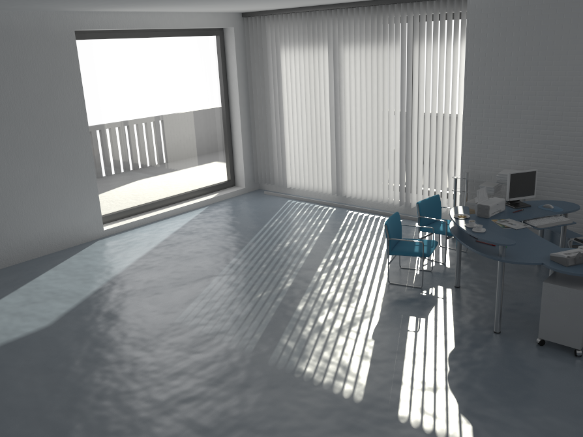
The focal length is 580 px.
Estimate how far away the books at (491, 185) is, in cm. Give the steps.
Edge pixels: (479, 185), (501, 185)
Physical size ~ 29.1 cm
Size in the image = 501 - 479 = 22 px
Depth = focal length * physical size / size in the image = 580 * 29.1 / 22 = 767.2 cm
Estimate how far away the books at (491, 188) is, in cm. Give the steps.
Edge pixels: (480, 187), (503, 187)
Physical size ~ 29.8 cm
Size in the image = 503 - 480 = 23 px
Depth = focal length * physical size / size in the image = 580 * 29.8 / 23 = 751.5 cm
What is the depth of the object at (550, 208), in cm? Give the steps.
Edge pixels: (539, 205), (562, 210)
Physical size ~ 27.1 cm
Size in the image = sqrt((562 - 539)**2 + (210 - 205)**2) = 24 px
Depth = focal length * physical size / size in the image = 580 * 27.1 / 24 = 654.9 cm
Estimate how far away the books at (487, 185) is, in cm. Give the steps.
Edge pixels: (479, 185), (499, 183)
Physical size ~ 26.3 cm
Size in the image = sqrt((499 - 479)**2 + (185 - 183)**2) = 20 px
Depth = focal length * physical size / size in the image = 580 * 26.3 / 20 = 762.7 cm
